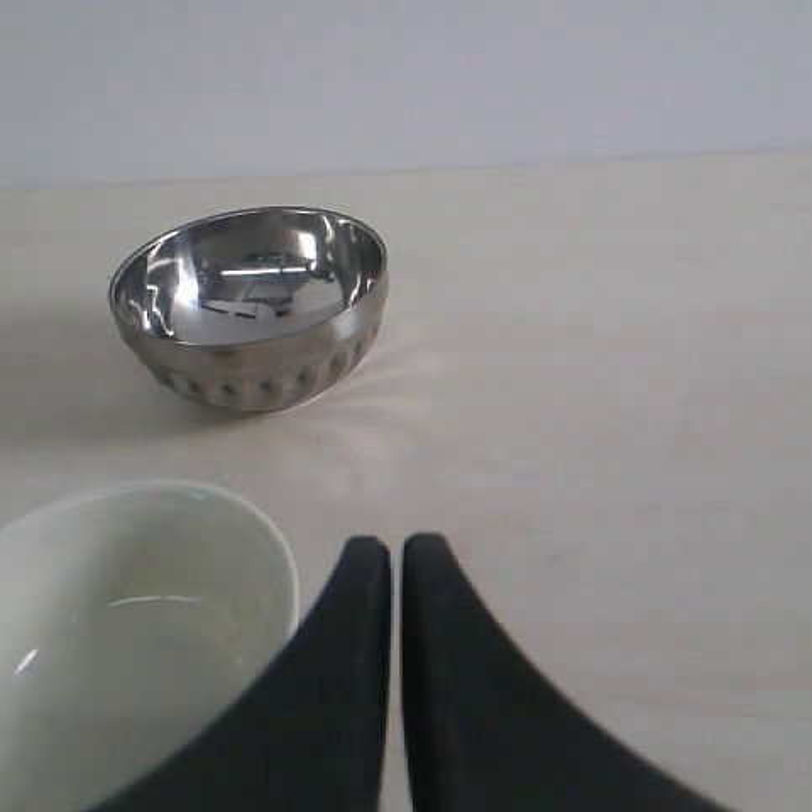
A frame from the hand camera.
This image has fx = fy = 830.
Poking the white bowl located at column 85, row 650 so it moves toward the image's vertical centre line: right or left side? left
In standard image coordinates, is the x value of the white bowl located at column 85, row 650 less than half the image width? yes
